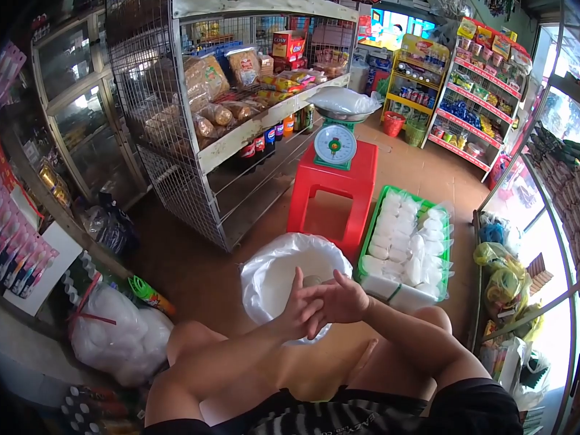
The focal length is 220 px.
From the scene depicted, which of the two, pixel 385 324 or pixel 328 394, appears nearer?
pixel 385 324

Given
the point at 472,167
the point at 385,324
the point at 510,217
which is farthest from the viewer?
the point at 472,167

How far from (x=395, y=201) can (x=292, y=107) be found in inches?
28.16

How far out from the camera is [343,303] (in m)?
0.425

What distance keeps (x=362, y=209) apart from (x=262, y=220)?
511 millimetres

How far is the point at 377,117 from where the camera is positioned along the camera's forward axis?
2019 millimetres

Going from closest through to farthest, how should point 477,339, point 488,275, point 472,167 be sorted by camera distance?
point 477,339 < point 488,275 < point 472,167

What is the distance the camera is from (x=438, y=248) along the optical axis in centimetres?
90.3

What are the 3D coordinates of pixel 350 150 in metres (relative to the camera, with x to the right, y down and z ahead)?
(0.195, -0.219, 0.690)

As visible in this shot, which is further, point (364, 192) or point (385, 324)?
point (364, 192)

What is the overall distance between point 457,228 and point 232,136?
4.987 ft

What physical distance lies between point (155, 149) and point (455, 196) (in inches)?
75.70

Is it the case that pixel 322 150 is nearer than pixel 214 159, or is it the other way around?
pixel 214 159

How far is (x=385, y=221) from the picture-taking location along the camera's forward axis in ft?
3.316

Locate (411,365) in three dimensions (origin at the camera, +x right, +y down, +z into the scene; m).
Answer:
(0.252, 0.319, 0.348)

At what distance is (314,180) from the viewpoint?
31.49 inches

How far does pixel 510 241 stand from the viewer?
0.841 m

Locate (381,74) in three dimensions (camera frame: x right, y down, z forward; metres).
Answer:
(1.171, -1.893, 2.334)

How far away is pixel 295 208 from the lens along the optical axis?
91.8 cm

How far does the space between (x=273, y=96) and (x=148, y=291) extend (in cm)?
90.8

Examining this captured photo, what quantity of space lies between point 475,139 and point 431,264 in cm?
173.2

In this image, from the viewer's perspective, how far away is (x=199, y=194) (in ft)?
2.253

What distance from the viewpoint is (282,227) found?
114.2 centimetres
